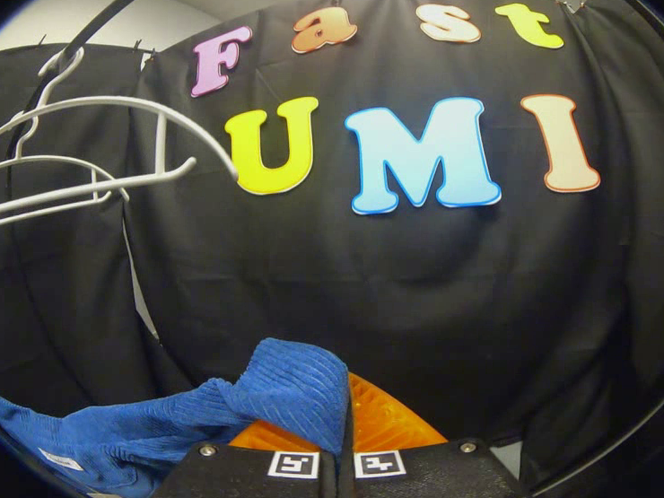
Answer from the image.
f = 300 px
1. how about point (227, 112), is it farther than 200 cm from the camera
No.
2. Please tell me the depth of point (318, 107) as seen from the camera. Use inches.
That's 29.7 in.
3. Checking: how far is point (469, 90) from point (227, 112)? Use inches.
Straight line: 31.5 in.
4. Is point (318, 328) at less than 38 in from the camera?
Yes.
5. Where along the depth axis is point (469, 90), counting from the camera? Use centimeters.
I'd estimate 57.9 cm.
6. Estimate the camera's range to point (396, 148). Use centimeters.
Estimated at 67.3 cm.
